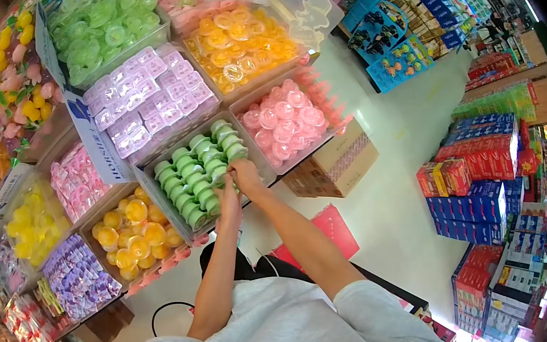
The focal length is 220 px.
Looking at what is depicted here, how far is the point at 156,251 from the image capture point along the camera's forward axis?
1.813 feet

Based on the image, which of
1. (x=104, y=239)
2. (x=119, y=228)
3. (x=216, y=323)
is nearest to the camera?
(x=216, y=323)

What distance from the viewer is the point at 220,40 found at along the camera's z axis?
1.672 feet

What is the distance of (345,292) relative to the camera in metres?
0.281

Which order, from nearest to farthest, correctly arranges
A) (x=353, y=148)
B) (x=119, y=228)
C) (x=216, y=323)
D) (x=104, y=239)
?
(x=216, y=323)
(x=104, y=239)
(x=119, y=228)
(x=353, y=148)

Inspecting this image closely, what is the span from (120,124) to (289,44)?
0.528 meters

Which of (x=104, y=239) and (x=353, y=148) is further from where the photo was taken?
(x=353, y=148)

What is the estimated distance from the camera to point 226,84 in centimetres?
54.7

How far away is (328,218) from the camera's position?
5.038 feet

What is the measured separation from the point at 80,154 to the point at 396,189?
2327 millimetres

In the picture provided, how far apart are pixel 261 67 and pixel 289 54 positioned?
0.337 ft

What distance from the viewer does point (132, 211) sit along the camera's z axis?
510mm

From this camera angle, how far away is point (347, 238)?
4.960 ft

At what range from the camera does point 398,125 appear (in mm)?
1812

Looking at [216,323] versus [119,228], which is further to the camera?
[119,228]

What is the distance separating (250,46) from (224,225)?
502 mm

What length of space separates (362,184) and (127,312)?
2.265 m

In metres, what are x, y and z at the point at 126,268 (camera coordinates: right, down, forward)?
(-0.435, 0.290, 0.503)

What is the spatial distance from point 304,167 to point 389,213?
1.465 metres

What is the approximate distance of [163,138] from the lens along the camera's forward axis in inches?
20.20

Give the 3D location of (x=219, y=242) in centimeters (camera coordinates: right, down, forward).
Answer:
(-11.9, 16.1, 46.8)

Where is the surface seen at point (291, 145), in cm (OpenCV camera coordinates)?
(5.7, -7.8, 68.3)
